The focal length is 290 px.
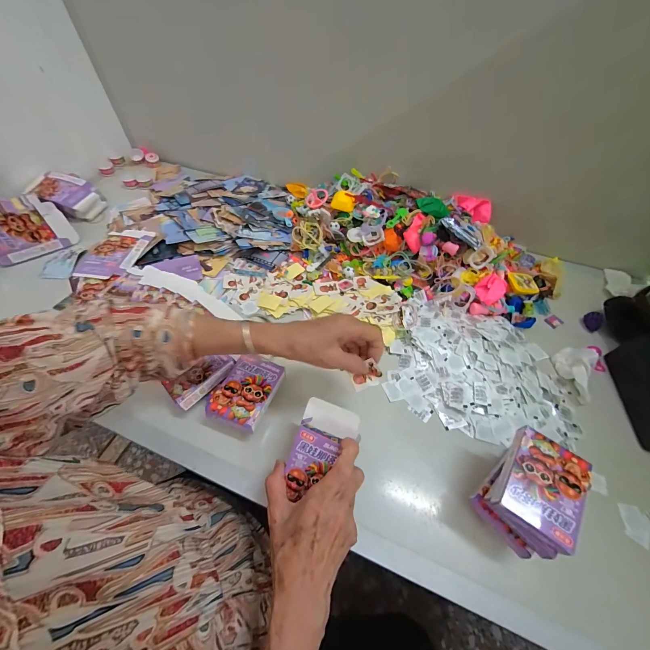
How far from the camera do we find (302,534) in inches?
10.55

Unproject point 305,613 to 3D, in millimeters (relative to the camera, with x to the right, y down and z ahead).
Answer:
(-16, 242, 247)

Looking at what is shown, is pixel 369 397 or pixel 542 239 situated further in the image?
pixel 542 239

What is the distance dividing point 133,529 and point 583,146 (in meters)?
0.856

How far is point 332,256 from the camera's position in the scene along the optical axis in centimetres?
58.3

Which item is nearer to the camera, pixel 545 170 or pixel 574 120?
pixel 574 120

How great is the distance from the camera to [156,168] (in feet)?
2.633

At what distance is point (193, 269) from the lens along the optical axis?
0.561 meters

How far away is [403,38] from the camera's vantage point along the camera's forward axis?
1.252ft

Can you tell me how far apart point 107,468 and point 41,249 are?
0.554 metres

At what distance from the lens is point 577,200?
60.4 cm

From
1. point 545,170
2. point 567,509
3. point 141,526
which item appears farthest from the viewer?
point 545,170

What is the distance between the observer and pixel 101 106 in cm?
70.4

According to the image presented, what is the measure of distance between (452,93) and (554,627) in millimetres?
712

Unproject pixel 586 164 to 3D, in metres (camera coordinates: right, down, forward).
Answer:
(0.499, -0.306, 0.561)

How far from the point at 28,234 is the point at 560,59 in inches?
37.76

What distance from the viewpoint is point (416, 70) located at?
0.439 m

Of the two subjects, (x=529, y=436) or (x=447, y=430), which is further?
(x=447, y=430)

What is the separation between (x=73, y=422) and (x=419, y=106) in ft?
2.186

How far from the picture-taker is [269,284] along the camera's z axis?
553mm

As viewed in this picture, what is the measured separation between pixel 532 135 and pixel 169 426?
788 millimetres

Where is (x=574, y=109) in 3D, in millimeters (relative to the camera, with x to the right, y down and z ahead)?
(427, -370, 503)

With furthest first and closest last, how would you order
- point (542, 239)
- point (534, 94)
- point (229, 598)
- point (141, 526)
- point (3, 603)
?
point (542, 239), point (534, 94), point (229, 598), point (141, 526), point (3, 603)
